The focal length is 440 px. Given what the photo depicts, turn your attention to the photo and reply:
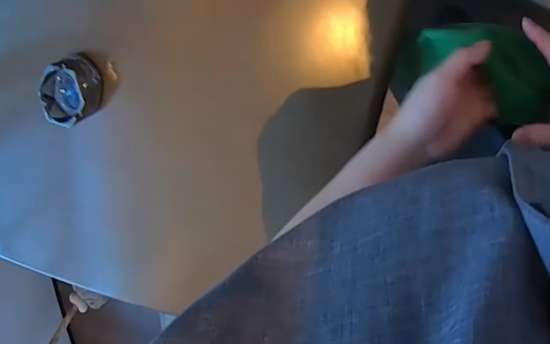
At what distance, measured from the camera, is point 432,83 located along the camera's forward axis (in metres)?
0.337

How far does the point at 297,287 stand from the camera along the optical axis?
21.3 centimetres

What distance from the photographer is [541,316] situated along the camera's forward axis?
0.504 feet

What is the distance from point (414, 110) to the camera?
346mm

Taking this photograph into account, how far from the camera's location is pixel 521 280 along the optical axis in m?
0.160

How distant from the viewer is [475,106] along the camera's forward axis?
35.8 centimetres
